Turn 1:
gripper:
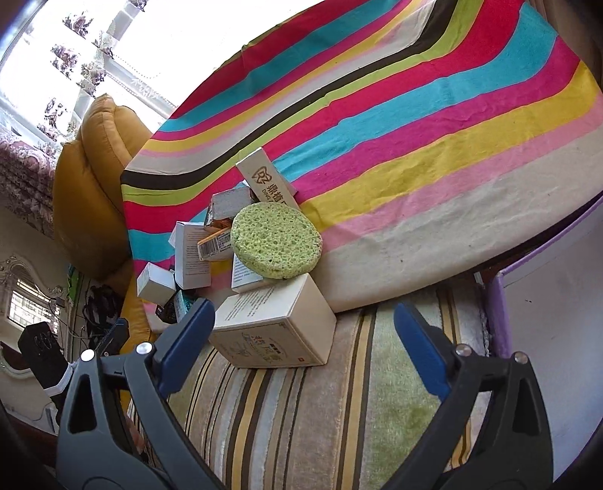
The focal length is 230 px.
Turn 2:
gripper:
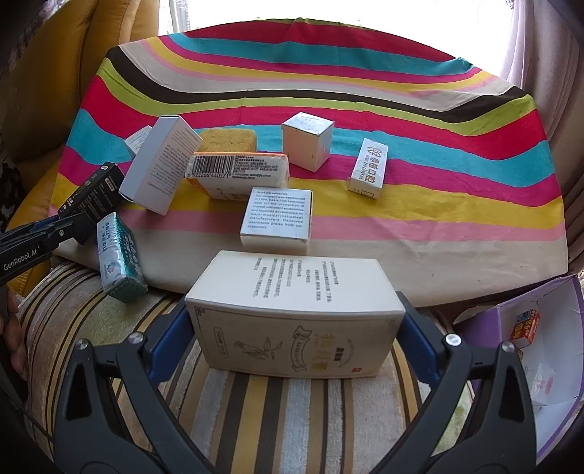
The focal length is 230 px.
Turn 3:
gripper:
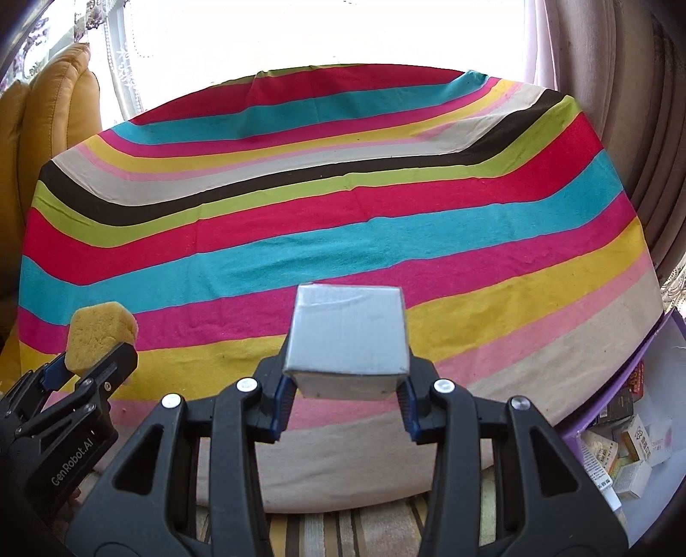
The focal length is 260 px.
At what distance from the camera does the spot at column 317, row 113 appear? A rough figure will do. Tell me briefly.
It's about 456 mm away.

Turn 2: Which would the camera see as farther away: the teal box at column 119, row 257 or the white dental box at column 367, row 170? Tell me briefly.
That's the white dental box.

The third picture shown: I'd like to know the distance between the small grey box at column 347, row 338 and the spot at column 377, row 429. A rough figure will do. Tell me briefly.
They're about 85 mm apart.

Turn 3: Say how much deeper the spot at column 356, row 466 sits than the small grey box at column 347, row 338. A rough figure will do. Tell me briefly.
Roughly 31 mm farther from the camera.

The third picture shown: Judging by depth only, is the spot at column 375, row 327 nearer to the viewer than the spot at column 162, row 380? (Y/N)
Y

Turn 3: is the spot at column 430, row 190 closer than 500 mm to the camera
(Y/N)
Y

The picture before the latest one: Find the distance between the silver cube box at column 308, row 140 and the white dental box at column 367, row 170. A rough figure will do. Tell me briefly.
My estimate is 61 mm.

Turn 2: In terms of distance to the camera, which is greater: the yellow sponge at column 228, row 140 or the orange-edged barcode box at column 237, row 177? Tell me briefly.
The yellow sponge.

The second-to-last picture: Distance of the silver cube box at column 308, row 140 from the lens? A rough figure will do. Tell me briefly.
192 mm or so.

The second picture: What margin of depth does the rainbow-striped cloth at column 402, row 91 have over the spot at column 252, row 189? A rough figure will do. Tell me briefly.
263 mm farther.

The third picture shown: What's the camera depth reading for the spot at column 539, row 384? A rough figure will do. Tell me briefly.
The spot at column 539, row 384 sits about 130 mm away.

